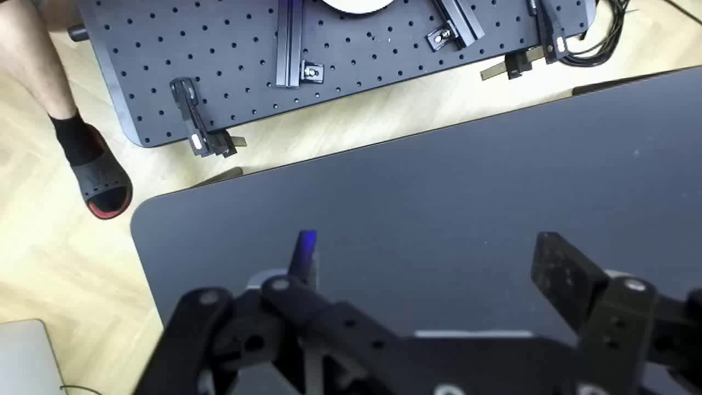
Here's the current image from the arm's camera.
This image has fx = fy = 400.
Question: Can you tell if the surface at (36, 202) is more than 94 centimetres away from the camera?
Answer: yep

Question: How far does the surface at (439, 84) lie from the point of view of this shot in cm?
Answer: ~137.9 centimetres

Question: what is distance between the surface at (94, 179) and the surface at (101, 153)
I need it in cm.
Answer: ~6.9 centimetres

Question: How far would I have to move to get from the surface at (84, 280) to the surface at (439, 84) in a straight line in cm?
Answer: ~142.9 centimetres

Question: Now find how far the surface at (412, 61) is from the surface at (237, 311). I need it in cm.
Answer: ~59.1 centimetres

